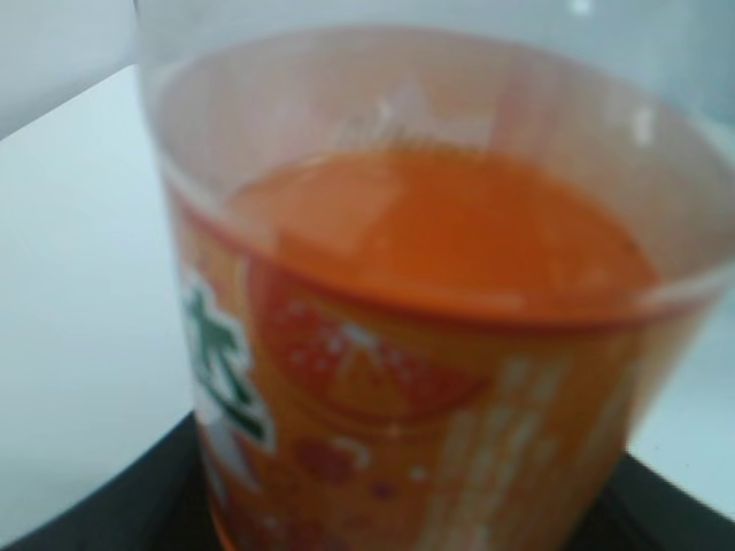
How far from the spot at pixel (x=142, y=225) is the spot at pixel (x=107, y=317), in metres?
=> 0.077 metres
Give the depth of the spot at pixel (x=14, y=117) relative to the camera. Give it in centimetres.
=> 46.7 centimetres
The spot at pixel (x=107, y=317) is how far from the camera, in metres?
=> 0.286 metres
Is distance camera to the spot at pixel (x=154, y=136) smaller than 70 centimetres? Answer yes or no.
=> yes
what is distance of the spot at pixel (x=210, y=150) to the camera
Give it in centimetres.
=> 37.7 centimetres
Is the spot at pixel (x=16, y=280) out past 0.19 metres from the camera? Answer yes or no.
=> yes
